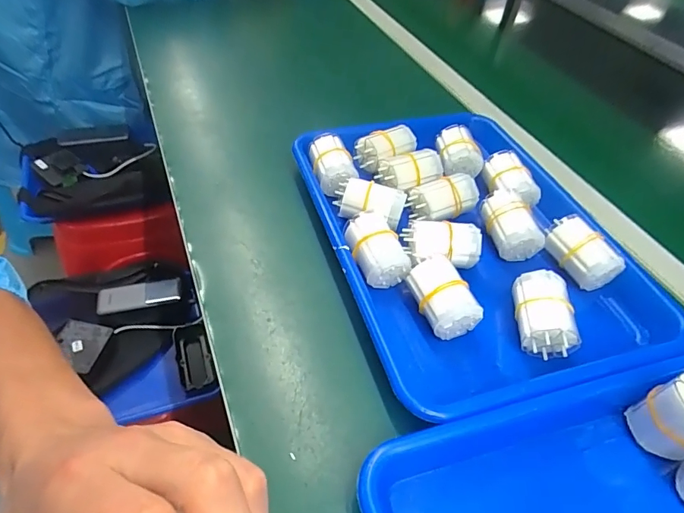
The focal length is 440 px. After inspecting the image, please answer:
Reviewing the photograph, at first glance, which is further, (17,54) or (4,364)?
(17,54)

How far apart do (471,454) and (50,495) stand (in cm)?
23.6

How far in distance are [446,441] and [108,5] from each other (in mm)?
912

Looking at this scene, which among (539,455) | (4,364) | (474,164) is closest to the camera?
(4,364)

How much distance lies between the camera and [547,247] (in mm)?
424

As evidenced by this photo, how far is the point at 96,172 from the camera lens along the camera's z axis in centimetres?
81.8

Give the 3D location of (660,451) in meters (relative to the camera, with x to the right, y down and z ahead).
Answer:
(0.209, 0.128, 0.305)

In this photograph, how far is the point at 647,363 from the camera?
0.33m

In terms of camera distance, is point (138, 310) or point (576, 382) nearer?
point (576, 382)

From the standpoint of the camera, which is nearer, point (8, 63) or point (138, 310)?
point (138, 310)

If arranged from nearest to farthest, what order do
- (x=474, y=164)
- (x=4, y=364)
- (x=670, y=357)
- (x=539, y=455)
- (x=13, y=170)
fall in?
(x=4, y=364) < (x=539, y=455) < (x=670, y=357) < (x=474, y=164) < (x=13, y=170)

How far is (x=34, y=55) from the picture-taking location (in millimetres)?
873

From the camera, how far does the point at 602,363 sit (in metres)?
0.33

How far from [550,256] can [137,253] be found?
718mm

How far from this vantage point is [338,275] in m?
0.38

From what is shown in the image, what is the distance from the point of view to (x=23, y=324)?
29.7cm

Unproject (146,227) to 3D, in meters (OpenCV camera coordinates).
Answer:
(-0.361, -0.054, 0.802)

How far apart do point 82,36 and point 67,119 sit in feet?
0.69

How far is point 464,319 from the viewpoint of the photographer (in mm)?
333

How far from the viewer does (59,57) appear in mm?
896

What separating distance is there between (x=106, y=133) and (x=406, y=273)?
78.9 centimetres

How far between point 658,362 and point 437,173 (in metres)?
0.24

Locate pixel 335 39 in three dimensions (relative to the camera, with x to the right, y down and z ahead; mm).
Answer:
(-13, -408, 836)
